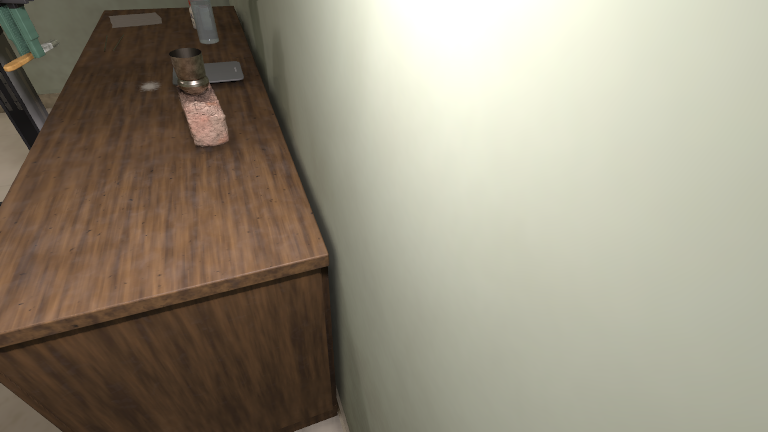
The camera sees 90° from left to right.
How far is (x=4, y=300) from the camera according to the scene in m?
0.62

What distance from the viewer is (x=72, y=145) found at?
97.0 cm

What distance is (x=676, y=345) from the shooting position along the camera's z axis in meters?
0.13

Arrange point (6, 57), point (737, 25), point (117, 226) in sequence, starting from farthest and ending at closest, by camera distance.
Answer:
point (6, 57)
point (117, 226)
point (737, 25)

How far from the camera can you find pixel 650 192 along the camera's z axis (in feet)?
0.43

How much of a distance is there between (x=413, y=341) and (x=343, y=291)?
35.7cm

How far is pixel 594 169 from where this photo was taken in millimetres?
150

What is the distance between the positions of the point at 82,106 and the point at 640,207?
55.90 inches

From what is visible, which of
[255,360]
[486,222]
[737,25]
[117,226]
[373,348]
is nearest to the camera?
[737,25]

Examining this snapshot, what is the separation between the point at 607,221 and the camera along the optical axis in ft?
0.49

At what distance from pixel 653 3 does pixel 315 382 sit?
1096 millimetres

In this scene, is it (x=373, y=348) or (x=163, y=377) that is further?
(x=163, y=377)

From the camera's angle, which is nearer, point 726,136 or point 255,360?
point 726,136

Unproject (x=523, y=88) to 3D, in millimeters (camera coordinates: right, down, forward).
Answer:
(64, -58, 177)

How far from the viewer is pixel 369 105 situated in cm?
38.1

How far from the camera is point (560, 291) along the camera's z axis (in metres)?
0.18

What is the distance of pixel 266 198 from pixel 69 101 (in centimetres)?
79.3

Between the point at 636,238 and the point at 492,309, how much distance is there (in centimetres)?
11.7

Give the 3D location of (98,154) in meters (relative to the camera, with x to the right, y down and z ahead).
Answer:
(-0.698, -0.150, 0.946)

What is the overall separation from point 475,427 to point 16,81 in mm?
1655

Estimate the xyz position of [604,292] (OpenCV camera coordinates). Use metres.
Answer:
(0.090, 0.031, 0.158)

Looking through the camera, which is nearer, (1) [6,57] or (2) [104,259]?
(2) [104,259]

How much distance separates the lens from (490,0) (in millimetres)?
186
